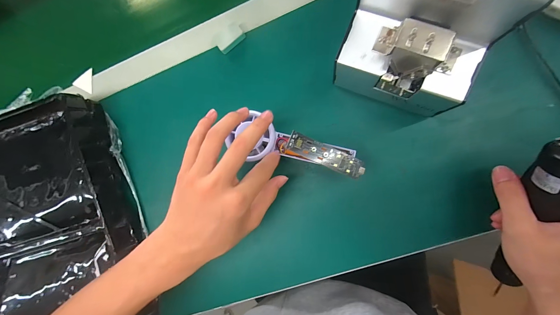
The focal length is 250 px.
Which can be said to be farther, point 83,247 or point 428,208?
point 83,247

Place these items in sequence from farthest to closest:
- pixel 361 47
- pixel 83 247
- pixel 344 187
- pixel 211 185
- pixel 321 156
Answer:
pixel 83 247 > pixel 344 187 > pixel 321 156 > pixel 361 47 > pixel 211 185

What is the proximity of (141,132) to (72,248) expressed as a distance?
7.68 inches

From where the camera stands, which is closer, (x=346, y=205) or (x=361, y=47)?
(x=361, y=47)

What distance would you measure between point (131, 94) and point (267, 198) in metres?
0.283

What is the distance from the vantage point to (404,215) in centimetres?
30.5

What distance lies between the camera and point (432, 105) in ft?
0.873

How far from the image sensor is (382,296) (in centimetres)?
36.3

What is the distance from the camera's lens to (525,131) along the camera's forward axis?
0.937 feet

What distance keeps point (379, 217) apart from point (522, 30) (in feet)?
0.889

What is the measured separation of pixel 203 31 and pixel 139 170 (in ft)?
0.735

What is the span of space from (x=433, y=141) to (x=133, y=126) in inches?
16.61

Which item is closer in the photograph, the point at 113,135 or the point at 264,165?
the point at 264,165

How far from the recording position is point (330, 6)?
1.041 ft

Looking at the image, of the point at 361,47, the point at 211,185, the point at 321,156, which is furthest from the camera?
the point at 321,156

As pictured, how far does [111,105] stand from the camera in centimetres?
37.9

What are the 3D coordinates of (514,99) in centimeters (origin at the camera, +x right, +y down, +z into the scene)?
(27.3, -6.7, 28.6)

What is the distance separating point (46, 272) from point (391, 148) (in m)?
0.508

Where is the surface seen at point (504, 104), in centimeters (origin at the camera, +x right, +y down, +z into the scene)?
(26.2, -6.2, 28.7)

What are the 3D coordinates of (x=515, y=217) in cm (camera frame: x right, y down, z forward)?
(21.5, 5.4, 22.4)

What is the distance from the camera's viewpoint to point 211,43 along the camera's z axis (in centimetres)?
34.5

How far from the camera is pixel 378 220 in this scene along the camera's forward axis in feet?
1.033

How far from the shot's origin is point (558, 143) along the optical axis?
20.0 cm
